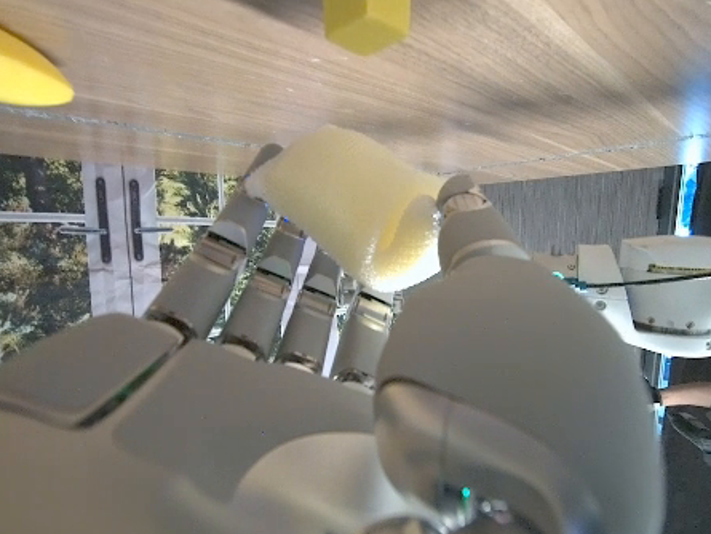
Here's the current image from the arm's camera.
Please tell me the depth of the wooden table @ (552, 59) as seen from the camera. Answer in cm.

Approximately 23.9 cm.

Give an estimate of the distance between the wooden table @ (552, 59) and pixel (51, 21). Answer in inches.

Approximately 11.5 in.

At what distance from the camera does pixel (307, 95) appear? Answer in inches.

Approximately 11.6 in.

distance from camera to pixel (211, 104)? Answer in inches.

Approximately 12.4 in.

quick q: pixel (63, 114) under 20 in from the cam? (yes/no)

Yes.

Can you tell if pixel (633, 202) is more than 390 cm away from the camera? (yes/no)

No.

